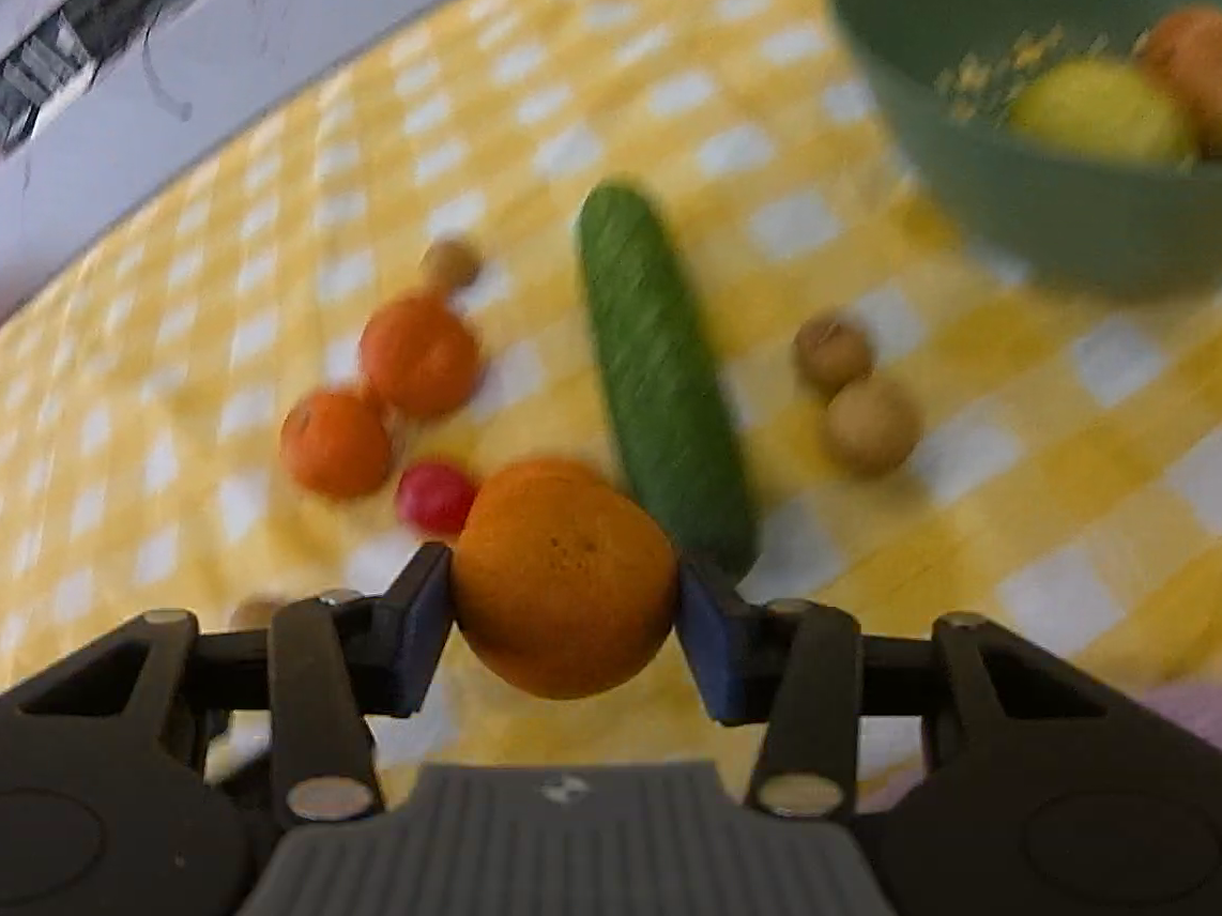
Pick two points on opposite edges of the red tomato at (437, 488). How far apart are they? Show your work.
True size ≈ 2.7 cm
Edge pixels: (419, 534), (449, 460)
Size in the image = √((449 − 419)² + (534 − 460)²) = 80 px
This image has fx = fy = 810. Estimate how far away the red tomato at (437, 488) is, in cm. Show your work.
Distance = focal length × true size ÷ size in the image = 810 × 2.7 ÷ 80 = 27.3 cm
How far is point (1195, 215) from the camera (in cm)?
15.2
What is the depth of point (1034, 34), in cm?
28.3
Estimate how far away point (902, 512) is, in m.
0.210
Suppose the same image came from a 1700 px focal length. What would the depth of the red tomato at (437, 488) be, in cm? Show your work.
Distance = focal length × true size ÷ size in the image = 1700 × 2.7 ÷ 80 = 57.4 cm
